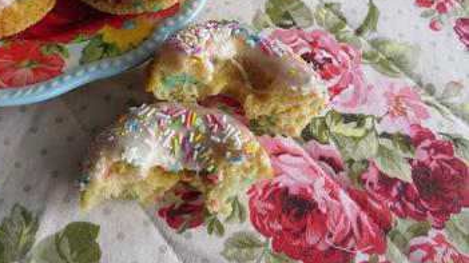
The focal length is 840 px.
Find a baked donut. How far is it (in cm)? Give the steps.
Pixel: (173, 155)
Edge pixels: (83, 163), (262, 150)
Size in pixels = sqrt((262 - 83)^2 + (163 - 150)^2) = 179 px
Real size: about 7.5 cm
Depth = focal length * real size / size in pixels = 840 * 7.5 / 179 = 35.2 cm
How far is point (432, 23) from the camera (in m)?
0.450
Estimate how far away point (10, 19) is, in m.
0.381
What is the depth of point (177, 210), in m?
0.359
